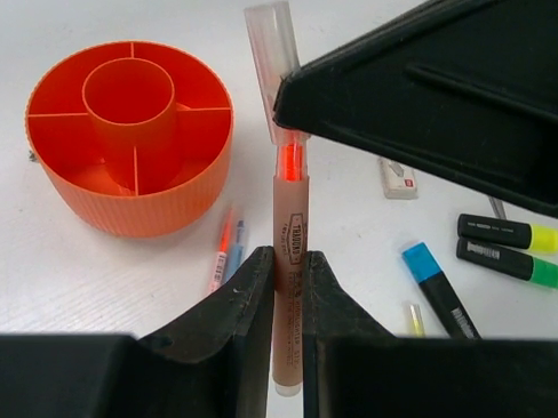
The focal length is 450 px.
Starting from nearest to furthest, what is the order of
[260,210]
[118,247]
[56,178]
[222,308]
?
1. [222,308]
2. [56,178]
3. [118,247]
4. [260,210]

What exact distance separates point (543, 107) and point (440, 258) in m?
0.334

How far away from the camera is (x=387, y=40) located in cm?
10.9

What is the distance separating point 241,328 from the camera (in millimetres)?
84

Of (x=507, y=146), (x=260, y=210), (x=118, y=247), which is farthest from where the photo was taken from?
(x=260, y=210)

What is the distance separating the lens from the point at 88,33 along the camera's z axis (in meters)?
0.496

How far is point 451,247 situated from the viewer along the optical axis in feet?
1.422

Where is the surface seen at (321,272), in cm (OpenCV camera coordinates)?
(1.2, 1.7, 11.9)

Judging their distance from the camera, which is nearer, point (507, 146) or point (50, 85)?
point (507, 146)

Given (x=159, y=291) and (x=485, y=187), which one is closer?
(x=485, y=187)

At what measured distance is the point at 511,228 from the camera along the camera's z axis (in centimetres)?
43.3

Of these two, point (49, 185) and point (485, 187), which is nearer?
point (485, 187)

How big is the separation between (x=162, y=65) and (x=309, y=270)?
321 millimetres

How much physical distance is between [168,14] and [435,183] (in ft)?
1.186

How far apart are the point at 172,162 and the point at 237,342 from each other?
1.039 ft

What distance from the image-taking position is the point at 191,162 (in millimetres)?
401

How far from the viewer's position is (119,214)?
1.075 ft

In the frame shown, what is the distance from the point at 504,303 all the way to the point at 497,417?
44.0 cm

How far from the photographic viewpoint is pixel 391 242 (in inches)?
16.79

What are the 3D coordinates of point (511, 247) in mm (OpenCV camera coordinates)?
(234, 39, 436)

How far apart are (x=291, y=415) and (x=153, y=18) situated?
0.445 metres

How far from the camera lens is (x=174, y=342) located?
75 mm

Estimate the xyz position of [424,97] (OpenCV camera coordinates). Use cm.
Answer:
(3.8, -2.9, 11.4)
